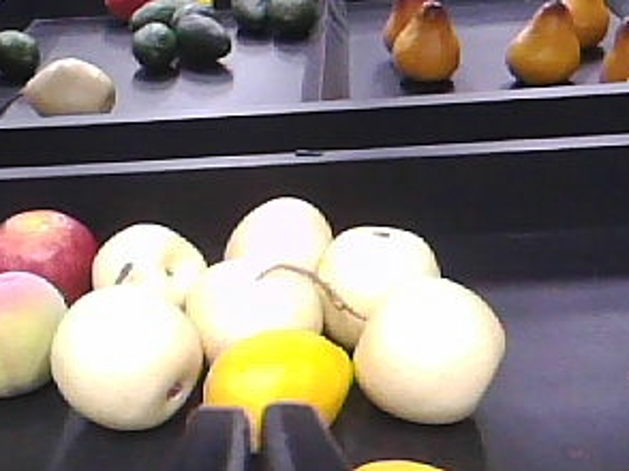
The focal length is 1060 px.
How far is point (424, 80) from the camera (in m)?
1.177
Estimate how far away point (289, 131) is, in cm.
90.3
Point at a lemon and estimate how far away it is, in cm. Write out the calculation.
Pixel: (289, 365)
Edges: (204, 404), (350, 361)
Size in the image = √((350 - 204)² + (404 - 361)²) = 152 px
Actual size ≈ 8.5 cm
Depth = focal length × actual size / size in the image = 1060 × 8.5 / 152 = 59.3 cm
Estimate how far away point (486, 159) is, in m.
0.797
